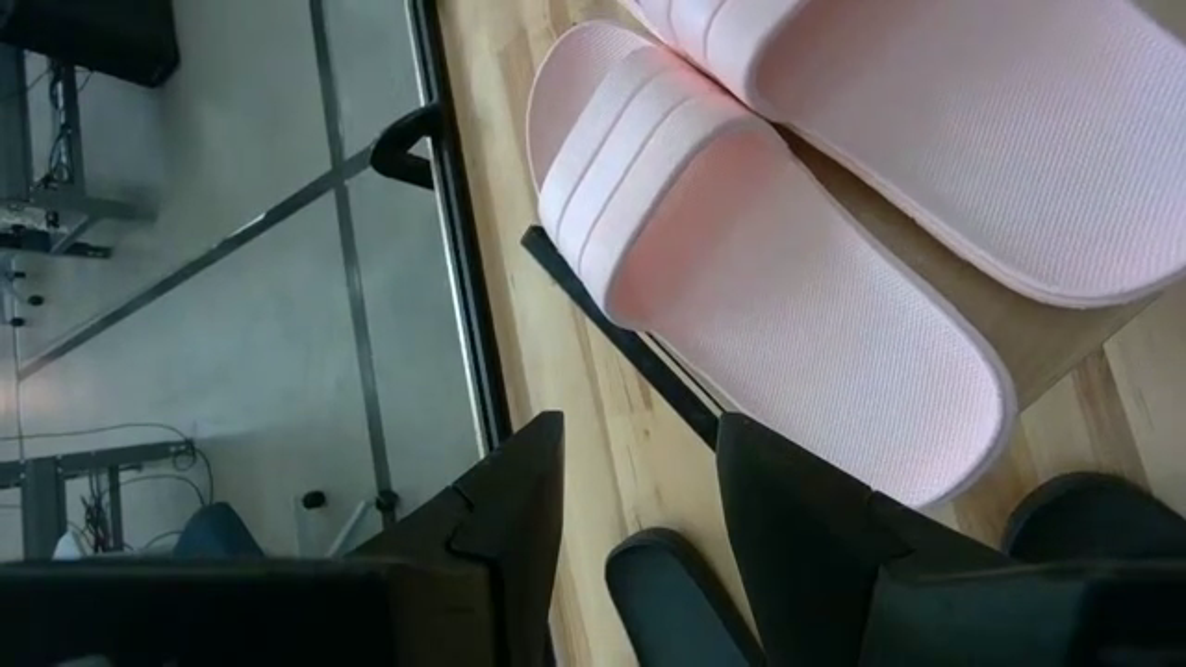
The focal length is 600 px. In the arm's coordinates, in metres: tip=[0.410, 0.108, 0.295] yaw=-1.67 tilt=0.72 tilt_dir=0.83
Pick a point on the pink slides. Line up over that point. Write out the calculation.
Pink slides: at (779, 315)
Spot straight below the gripper: (850, 403)
Offset right in the picture: about -0.026 m
Offset up in the picture: about 0.036 m
Picture right, in the arm's axes = (cos(yaw), sin(yaw)) = (cos(-1.67), sin(-1.67)) = (-0.099, -0.995)
Picture up, in the arm's axes = (-sin(yaw), cos(yaw)) = (0.995, -0.099)
Move = offset right * picture right + offset up * picture up = -0.026 * (-0.099, -0.995) + 0.036 * (0.995, -0.099) = (0.038, 0.022) m
New position = tip + move = (0.410, 0.108) + (0.038, 0.022) = (0.448, 0.130) m
Distance to move = sqrt(0.038^2 + 0.022^2) = 0.044 m
Lined up to begin with (within 0.02 m)? 0.044 >= 0.02, so no
